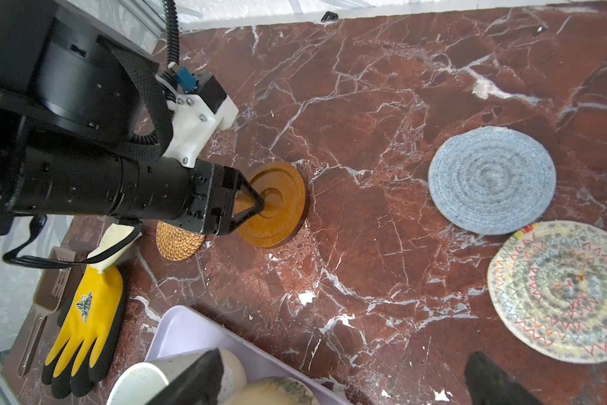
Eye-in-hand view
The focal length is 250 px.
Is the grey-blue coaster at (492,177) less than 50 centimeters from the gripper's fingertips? yes
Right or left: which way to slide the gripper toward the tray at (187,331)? left
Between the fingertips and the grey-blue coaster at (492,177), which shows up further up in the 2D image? the grey-blue coaster at (492,177)
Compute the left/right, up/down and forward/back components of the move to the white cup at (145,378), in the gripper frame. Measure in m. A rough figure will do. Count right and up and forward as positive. [-0.18, -0.14, 0.09]
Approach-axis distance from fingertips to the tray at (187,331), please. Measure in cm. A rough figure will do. 17
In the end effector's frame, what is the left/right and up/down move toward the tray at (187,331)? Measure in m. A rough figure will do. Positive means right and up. [-0.20, -0.18]
